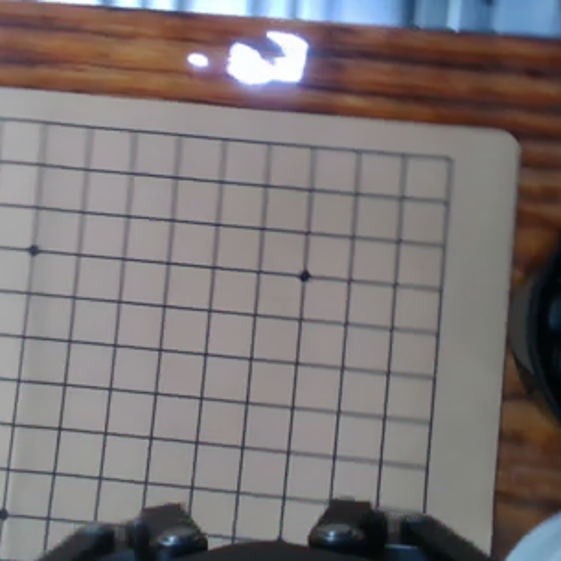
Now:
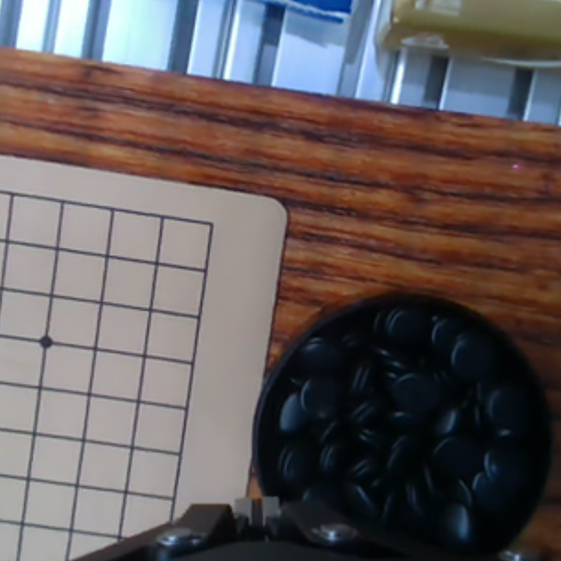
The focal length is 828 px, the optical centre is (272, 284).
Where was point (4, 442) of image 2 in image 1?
[269, 373]
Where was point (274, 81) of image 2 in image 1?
[498, 29]
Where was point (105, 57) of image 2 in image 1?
[345, 19]
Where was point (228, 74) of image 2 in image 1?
[455, 25]
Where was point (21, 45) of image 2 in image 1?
[270, 13]
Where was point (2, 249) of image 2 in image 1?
[262, 193]
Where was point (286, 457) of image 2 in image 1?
[558, 355]
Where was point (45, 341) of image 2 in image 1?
[303, 275]
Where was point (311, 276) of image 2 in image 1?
[545, 202]
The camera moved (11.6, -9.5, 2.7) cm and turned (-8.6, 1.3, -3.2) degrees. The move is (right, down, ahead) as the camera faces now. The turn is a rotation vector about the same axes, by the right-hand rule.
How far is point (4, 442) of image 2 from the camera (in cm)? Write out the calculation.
Same point in image 1: (269, 373)
Lens distortion: small
Corrected for the turn = (269, 373) rotated by (8.6, -1.3, 3.2) degrees = (249, 248)
Parallax in x = 249 − 4 = 245 px
Pixels from centre = 249 − 272 = -23 px
Depth = (focal length × move right − pixels from centre × move ahead) ÷ parallax = (828 × 11.6 − (-23) × 2.7) ÷ 245 = (9604.8 − (-62.1)) ÷ 245 = 9666.9 ÷ 245 = 39.5 cm
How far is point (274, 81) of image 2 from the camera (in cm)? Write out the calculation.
Same point in image 1: (498, 29)
Lens distortion: small
Corrected for the turn = (498, 29) rotated by (8.6, -1.3, 3.2) degrees = (509, -99)
Parallax in x = 509 − 274 = 235 px
Pixels from centre = 509 − 272 = 237 px
Depth = (focal length × move right − pixels from centre × move ahead) ÷ parallax = (828 × 11.6 − 237 × 2.7) ÷ 235 = (9604.8 − 639.9) ÷ 235 = 8964.9 ÷ 235 = 38.1 cm
